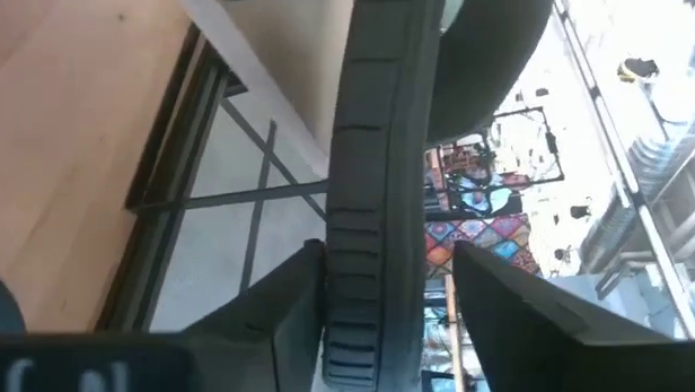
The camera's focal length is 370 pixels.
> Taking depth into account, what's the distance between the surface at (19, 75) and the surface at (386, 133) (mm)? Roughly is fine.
~202 millimetres
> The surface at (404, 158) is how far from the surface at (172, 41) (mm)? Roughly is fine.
~273 millimetres
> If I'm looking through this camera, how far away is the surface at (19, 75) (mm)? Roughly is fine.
~182 millimetres
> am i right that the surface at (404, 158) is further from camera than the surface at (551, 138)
No
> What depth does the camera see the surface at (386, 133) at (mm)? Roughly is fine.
~90 millimetres
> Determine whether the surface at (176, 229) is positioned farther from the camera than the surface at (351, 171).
Yes
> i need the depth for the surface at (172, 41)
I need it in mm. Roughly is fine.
~287 millimetres
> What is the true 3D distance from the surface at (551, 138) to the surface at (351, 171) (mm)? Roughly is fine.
~4021 millimetres
